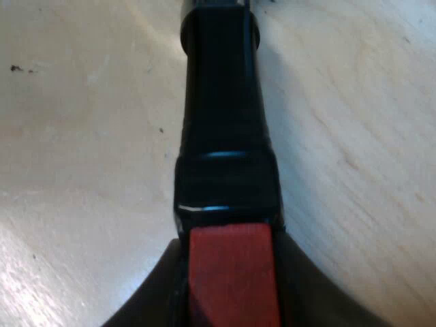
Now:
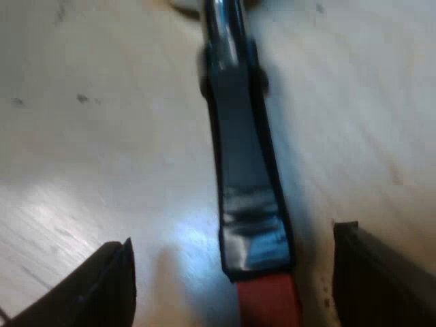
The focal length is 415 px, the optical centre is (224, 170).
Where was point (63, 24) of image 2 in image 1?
out of view
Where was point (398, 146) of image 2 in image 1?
[351, 130]
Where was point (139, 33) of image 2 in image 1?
[84, 8]
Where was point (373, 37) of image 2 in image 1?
[324, 26]
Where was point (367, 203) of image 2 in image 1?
[319, 187]
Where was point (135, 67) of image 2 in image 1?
[76, 40]
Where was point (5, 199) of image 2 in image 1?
out of view
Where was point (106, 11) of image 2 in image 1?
out of view
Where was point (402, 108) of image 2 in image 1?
[353, 93]
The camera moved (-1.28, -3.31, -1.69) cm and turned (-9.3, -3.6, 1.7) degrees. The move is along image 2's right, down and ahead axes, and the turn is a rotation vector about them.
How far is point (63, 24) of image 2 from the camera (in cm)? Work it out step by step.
In image 1: out of view, so can't triangulate
Depth by eye ≈ 18.0 cm
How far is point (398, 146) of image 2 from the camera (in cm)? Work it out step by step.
In image 1: (351, 130)
Lens distortion: small
Corrected for the turn = (351, 130) rotated by (9.3, 3.6, -1.7) degrees = (382, 54)
Parallax in y = 54 - 146 = -92 px
Pixels from centre = 54 - 170 = -116 px
Depth = (focal length · move down - pixels from centre · move ahead) / parallax = (415 · (-3.31) - (-116) · (-1.69)) / (-92) = (-1373.65 - 196.04) / (-92) = -1569.69 / (-92) = 17.1 cm
